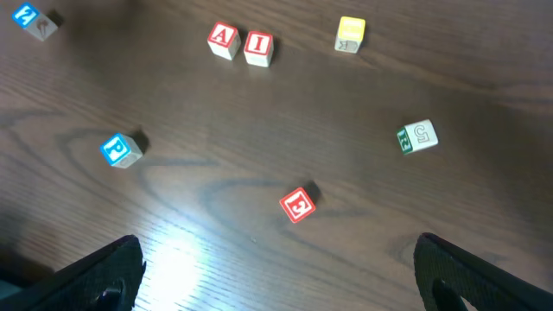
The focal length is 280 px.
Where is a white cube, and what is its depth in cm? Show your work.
Position in the image: (257, 48)
Edges: (255, 65), (262, 33)
Apparent size = √((262 − 255)² + (65 − 33)²) = 33 px
Actual size ≈ 4.0 cm
Distance = focal length × actual size ÷ apparent size = 280 × 4.0 ÷ 33 = 33.9 cm
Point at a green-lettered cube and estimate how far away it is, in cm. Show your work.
Position in the image: (417, 137)
Edges: (413, 124), (420, 149)
Apparent size = √((420 − 413)² + (149 − 124)²) = 26 px
Actual size ≈ 2.9 cm
Distance = focal length × actual size ÷ apparent size = 280 × 2.9 ÷ 26 = 31.2 cm
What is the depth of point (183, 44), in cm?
38.6
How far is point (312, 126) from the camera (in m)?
0.356
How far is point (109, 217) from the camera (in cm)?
35.0
